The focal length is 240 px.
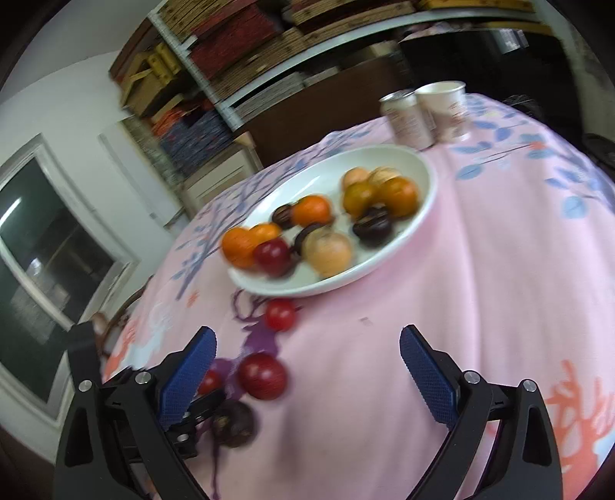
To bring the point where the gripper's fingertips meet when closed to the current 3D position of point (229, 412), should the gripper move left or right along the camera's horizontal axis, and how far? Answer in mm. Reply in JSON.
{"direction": "left", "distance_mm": 62}

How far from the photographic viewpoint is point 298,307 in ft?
0.714

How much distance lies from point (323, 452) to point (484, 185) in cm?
27.1

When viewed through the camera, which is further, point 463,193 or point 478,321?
point 463,193

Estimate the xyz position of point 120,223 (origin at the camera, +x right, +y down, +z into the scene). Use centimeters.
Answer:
(-112.0, -23.2, 105.9)

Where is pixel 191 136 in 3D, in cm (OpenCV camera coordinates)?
(-75.1, -80.5, 122.9)

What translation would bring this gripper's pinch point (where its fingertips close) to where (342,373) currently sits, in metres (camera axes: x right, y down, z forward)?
(0.022, 0.042, 0.024)

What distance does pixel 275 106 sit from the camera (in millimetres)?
975

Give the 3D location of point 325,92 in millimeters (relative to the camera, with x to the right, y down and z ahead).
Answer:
(76, -775, 878)

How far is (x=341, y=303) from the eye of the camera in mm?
196

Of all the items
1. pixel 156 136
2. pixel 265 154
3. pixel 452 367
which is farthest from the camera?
pixel 156 136

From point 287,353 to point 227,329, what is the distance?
0.093 m

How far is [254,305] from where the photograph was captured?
25.0 centimetres

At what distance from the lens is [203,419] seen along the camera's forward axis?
0.490ft

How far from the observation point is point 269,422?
0.490 feet

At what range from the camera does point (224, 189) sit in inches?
50.76

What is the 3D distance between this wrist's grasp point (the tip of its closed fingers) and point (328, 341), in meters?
0.057

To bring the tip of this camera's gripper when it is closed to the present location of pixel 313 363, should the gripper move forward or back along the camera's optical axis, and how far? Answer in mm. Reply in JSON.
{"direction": "forward", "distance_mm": 41}

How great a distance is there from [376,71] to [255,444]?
3.922 ft

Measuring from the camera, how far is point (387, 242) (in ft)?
0.665

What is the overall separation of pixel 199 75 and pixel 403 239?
1.349m

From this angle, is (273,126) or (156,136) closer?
(273,126)

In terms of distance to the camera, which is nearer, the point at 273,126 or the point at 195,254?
the point at 195,254

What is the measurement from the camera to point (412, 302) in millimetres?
162

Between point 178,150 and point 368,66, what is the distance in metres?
1.281

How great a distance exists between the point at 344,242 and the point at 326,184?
0.613ft

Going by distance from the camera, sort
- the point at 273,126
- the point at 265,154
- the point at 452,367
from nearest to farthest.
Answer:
the point at 452,367 → the point at 273,126 → the point at 265,154
